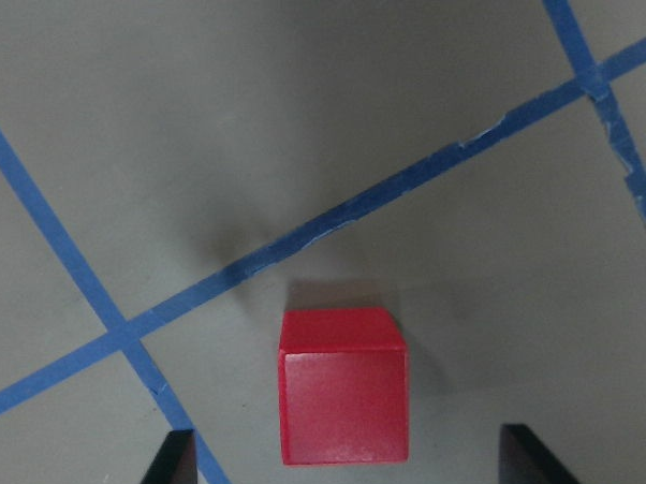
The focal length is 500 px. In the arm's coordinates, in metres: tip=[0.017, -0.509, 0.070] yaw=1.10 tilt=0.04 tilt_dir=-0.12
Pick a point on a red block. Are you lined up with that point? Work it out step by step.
Red block: pixel (341, 356)
Going straight down, the gripper lands at: (337, 400)
Error right in the picture ≈ 0.002 m
Error up in the picture ≈ 0.017 m
Picture right, in the arm's axes = (cos(yaw), sin(yaw)) = (cos(1.10), sin(1.10)) = (0.454, 0.891)
Picture up, in the arm's axes = (-sin(yaw), cos(yaw)) = (-0.891, 0.454)
Move = error right * picture right + error up * picture up = 0.002 * (0.454, 0.891) + 0.017 * (-0.891, 0.454) = (-0.014, 0.010) m
New position = tip + move = (0.017, -0.509) + (-0.014, 0.010) = (0.003, -0.499) m
Length of the move = sqrt((-0.014)^2 + 0.010^2) = 0.017 m
Lined up (within 0.02 m)? 0.017 < 0.02, so yes
